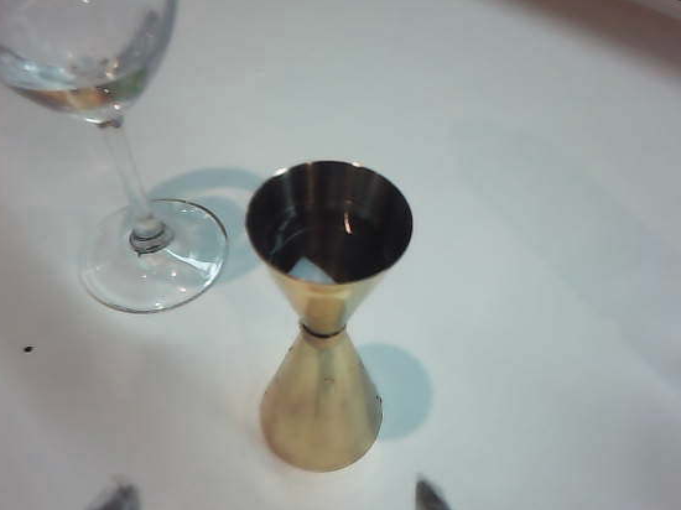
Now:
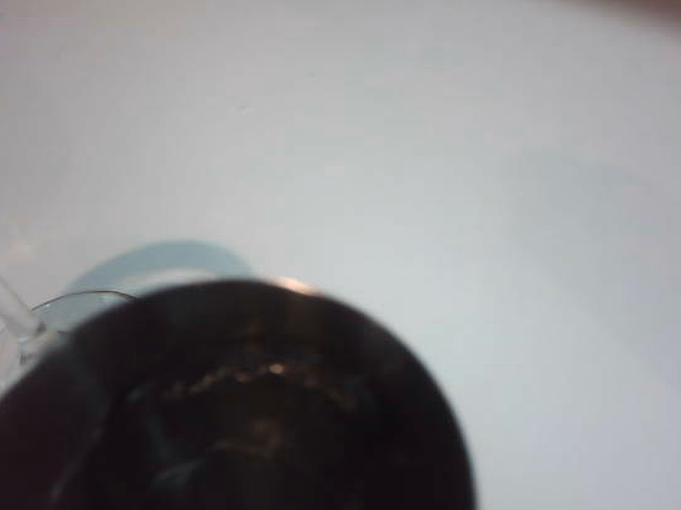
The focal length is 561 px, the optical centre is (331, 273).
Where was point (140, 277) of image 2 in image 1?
[198, 191]
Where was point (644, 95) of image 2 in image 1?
[552, 82]
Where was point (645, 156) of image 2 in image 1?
[549, 124]
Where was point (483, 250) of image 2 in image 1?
[438, 181]
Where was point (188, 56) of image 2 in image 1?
[208, 25]
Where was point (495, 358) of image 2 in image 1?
[445, 247]
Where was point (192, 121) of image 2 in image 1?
[219, 79]
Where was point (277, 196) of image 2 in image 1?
[292, 138]
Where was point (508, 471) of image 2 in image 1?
[451, 307]
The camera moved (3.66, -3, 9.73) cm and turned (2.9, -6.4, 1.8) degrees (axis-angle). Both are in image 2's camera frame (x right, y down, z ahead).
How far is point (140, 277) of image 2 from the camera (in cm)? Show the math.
Same point in image 1: (198, 191)
Lens distortion: small
Without the rotation = (198, 191) rotated by (-2.9, 6.4, -1.8) degrees = (261, 224)
Disparity in x = 261 - 140 = 121 px
Pixels from centre = 261 - 331 = -70 px
Depth = (focal length × move right - pixels from centre × move ahead) / disparity = (561 × 3.66 - (-70) × 9.73) / 121 = (2053.26 - (-681.1)) / 121 = 2734.36 / 121 = 22.6 cm
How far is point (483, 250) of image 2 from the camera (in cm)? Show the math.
Same point in image 1: (438, 181)
Lens distortion: small
Without the rotation = (438, 181) rotated by (-2.9, 6.4, -1.8) degrees = (501, 203)
Disparity in y = 203 - 250 = -47 px
Pixels from centre = 203 - 273 = -70 px
Depth = (focal length × move down - pixels from centre × move ahead) / disparity = (561 × (-3) - (-70) × 9.73) / (-47) = (-1683 - (-681.1)) / (-47) = -1001.9 / (-47) = 21.3 cm
